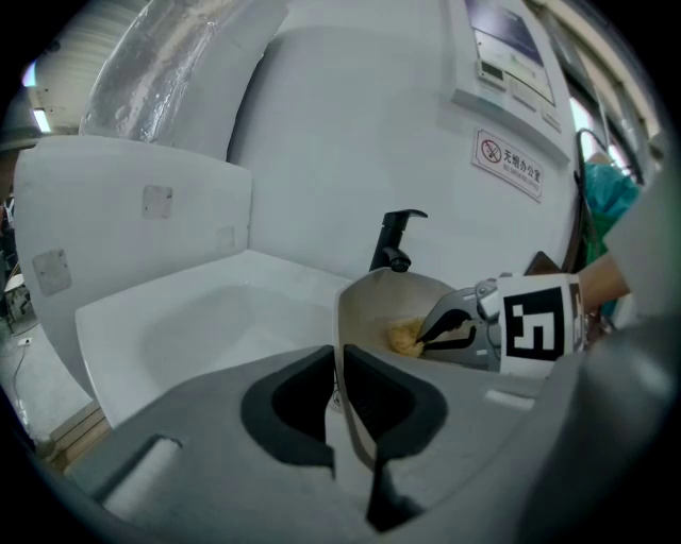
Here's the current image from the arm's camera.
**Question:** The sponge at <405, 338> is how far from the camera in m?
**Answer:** I'd say 0.213 m.

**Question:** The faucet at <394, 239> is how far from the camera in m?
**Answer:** I'd say 0.269 m.

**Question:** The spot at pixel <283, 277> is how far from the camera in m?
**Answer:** I'd say 0.337 m.

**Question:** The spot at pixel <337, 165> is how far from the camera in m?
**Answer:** I'd say 0.349 m.

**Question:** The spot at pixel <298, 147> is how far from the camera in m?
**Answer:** I'd say 0.353 m.

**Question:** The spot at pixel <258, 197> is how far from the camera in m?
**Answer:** I'd say 0.406 m.

